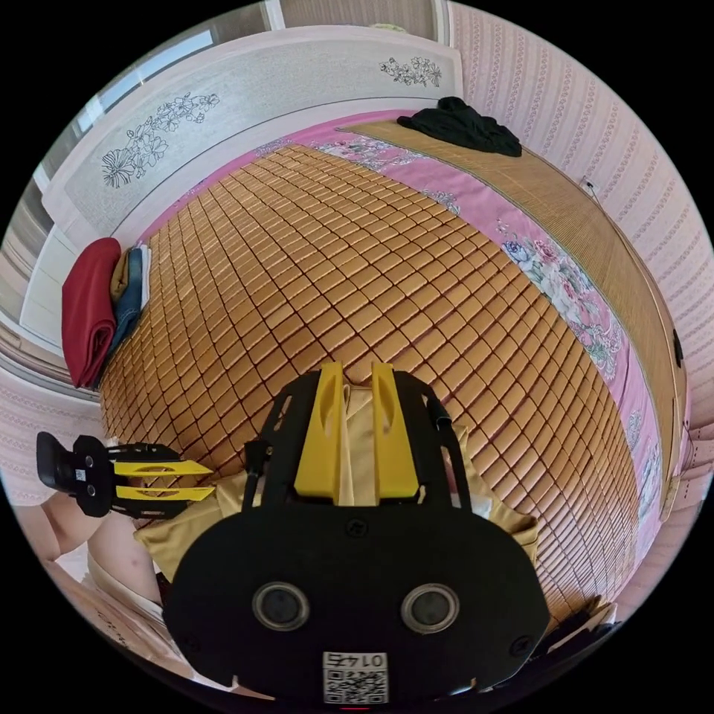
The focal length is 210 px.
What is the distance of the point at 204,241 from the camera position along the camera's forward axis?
292mm

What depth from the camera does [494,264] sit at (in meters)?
0.237

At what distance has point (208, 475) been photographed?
0.186m

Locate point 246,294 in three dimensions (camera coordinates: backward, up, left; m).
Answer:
(-0.242, 0.091, 0.145)

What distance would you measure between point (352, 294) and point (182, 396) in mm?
252

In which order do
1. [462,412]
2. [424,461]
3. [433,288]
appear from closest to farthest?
[424,461] → [462,412] → [433,288]

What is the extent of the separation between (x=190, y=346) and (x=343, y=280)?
226mm

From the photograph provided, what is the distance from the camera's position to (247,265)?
0.258m

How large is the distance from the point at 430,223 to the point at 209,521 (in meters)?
0.500

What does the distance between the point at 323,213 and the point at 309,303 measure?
0.175 metres

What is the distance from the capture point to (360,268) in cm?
24.1

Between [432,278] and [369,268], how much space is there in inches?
3.08

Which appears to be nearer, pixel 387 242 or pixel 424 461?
pixel 424 461

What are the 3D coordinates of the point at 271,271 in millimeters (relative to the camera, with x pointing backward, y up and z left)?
(-249, 124, 114)

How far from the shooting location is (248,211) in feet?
0.985

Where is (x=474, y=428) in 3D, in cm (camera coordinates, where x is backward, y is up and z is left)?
(-18.7, -6.4, -11.8)

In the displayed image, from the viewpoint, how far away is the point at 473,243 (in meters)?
0.247

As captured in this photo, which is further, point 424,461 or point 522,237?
point 522,237

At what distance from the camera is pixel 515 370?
19.9cm

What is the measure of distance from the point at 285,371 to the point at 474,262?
277 millimetres

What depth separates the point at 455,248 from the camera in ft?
0.804

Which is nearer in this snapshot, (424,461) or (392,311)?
(424,461)

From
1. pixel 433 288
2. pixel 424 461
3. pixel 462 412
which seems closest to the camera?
pixel 424 461
